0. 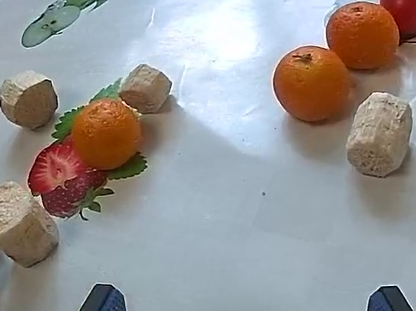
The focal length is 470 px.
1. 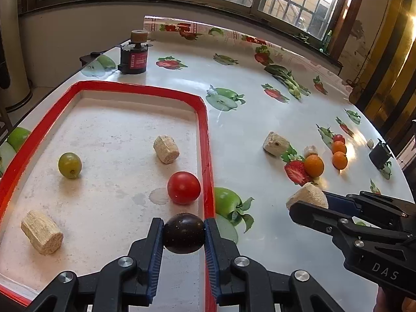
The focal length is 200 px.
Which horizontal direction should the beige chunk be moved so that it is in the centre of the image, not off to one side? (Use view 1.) right
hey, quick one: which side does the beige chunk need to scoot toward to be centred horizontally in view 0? left
